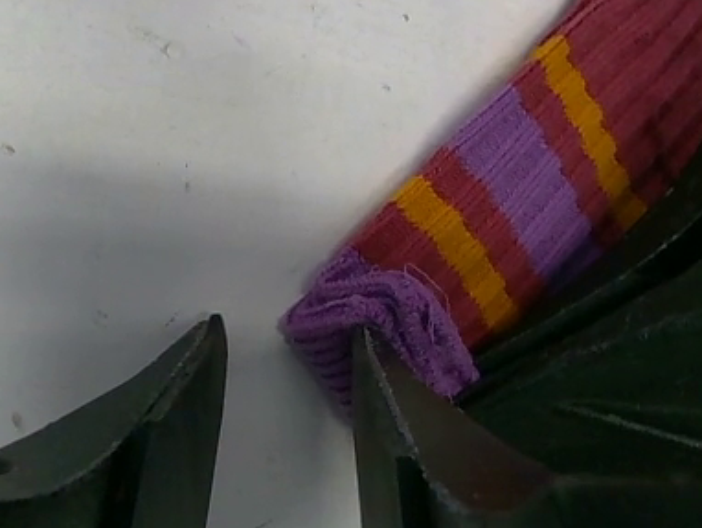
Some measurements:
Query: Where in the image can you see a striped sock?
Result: (537,155)
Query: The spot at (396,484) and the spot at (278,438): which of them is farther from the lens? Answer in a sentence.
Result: Comparing the spot at (396,484) with the spot at (278,438), the object at greater depth is the spot at (278,438).
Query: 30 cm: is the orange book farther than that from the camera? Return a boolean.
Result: I can't tell, because I don't see any orange book.
